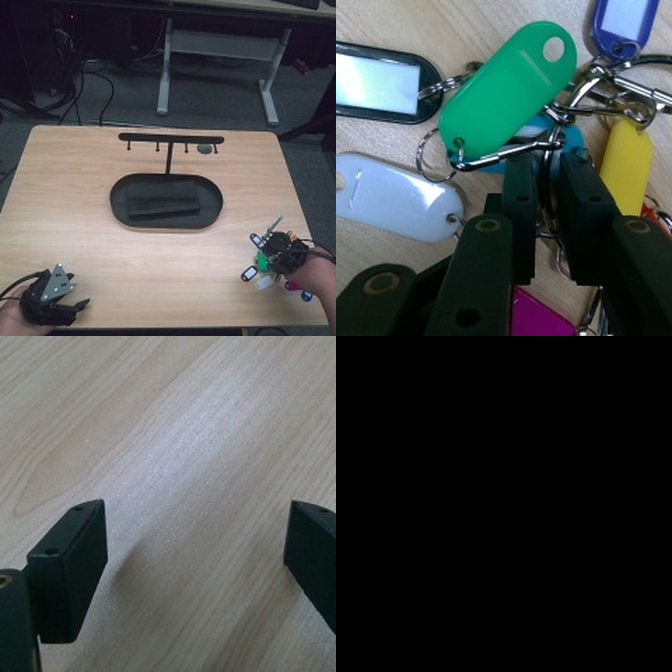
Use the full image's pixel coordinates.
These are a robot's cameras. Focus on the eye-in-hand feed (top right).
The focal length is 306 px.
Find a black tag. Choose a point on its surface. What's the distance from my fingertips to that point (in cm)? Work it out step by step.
Where the fingertips would meet: at (544, 185), depth ≈ 11.2 cm
Black tag: at (357, 80), depth ≈ 9.2 cm
Ahead = object depth − fingertip depth = 9.2 − 11.2 = -2.0 cm
Right of the fingertips ≈ -5.8 cm
Down from the fingertips ≈ -3.3 cm
Distance = √(ahead² + right² + down²) = √((-2.0)² + (-5.8)² + (-3.3)²) = 7.0 cm
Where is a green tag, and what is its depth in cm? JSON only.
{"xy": [507, 87], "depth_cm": 8.9}
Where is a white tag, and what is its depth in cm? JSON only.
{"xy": [389, 195], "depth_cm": 10.2}
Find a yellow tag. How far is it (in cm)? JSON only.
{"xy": [625, 164], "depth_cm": 10.7}
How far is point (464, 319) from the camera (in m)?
0.049
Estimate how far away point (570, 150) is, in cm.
9.3
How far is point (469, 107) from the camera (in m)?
0.089
